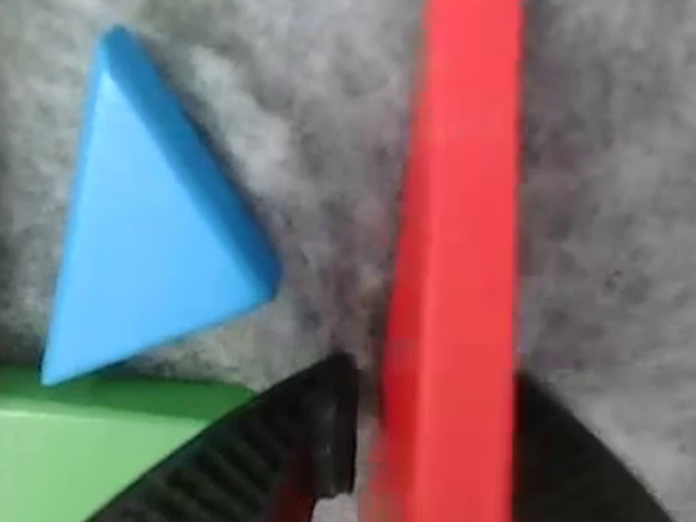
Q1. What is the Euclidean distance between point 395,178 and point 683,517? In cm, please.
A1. 6.9

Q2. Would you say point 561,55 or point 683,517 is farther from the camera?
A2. point 683,517

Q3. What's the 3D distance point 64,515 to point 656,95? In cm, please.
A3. 9.5

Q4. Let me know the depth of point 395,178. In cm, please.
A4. 10.1

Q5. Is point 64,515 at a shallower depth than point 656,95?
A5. no

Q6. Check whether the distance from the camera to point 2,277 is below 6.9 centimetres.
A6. no

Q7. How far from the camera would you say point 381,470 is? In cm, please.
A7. 10.8

